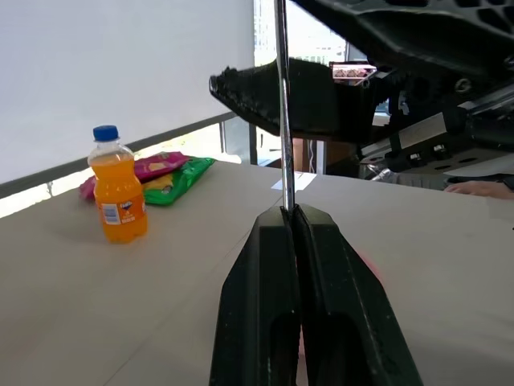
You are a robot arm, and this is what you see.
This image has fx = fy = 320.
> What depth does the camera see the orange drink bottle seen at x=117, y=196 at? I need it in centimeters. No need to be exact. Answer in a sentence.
The distance between the lens and the orange drink bottle seen at x=117, y=196 is 42 centimeters.
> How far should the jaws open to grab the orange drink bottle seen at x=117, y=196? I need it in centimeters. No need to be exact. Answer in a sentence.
The true width of the orange drink bottle seen at x=117, y=196 is 6 centimeters.
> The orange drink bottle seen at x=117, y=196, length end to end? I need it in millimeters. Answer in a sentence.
The span of the orange drink bottle seen at x=117, y=196 along its longest direction is 164 millimeters.
